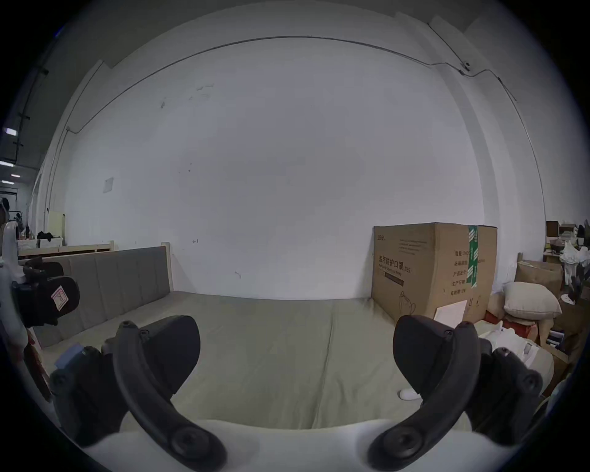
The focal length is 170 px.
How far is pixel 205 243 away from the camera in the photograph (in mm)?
1136

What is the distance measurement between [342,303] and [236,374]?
2.574ft

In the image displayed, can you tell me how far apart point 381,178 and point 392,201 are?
183 mm

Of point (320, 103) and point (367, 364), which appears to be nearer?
point (367, 364)

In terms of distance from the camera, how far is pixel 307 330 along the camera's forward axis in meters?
0.721

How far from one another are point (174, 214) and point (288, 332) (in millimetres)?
1161

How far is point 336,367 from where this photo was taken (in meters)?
0.463

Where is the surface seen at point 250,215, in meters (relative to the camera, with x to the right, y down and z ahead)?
(-0.293, -0.140, 1.125)

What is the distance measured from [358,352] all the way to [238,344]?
1.525ft

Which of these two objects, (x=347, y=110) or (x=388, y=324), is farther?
(x=347, y=110)

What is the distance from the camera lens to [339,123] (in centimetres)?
108.7

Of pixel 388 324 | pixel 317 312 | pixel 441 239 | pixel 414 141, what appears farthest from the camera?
pixel 414 141

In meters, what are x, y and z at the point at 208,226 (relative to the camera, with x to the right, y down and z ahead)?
(-0.606, -0.073, 1.132)

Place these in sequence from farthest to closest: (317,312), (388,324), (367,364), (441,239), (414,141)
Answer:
(414,141) > (317,312) > (388,324) > (441,239) > (367,364)

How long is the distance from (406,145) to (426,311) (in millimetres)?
1201

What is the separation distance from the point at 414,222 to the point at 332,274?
2.359 ft

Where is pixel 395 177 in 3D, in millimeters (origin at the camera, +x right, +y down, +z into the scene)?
(723, -426, 1084)

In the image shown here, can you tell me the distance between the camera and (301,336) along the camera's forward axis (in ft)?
2.180

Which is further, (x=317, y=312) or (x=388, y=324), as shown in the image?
(x=317, y=312)

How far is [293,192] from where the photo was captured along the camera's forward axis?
1115 mm

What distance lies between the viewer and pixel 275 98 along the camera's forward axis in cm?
109.6

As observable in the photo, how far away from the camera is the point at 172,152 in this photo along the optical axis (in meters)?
1.126

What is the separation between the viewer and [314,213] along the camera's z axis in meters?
1.116
